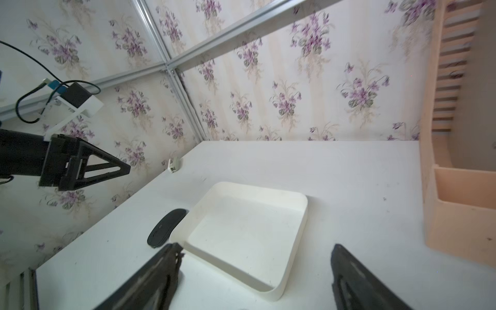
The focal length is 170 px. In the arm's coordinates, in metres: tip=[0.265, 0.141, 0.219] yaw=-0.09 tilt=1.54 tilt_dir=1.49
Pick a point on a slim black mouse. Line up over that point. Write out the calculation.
Slim black mouse: pixel (159, 236)
Where the gripper would land: below the image
Offset right in the image ≈ -0.312 m
Offset up in the image ≈ 0.238 m
Image right, in the arm's axes = (cos(yaw), sin(yaw)) = (cos(-0.09), sin(-0.09)) = (0.996, -0.090)
Image up, in the arm's axes = (-sin(yaw), cos(yaw)) = (0.090, 0.996)
Move = offset right · image right + offset up · image up = -0.312 · (0.996, -0.090) + 0.238 · (0.090, 0.996) = (-0.289, 0.265) m
New position = tip + move = (0.265, 0.141) + (-0.289, 0.265) = (-0.024, 0.406) m
Distance to move = √((-0.289)² + 0.265²) = 0.392 m
Already lined up (within 0.02 m)? 0.392 ≥ 0.02, so no
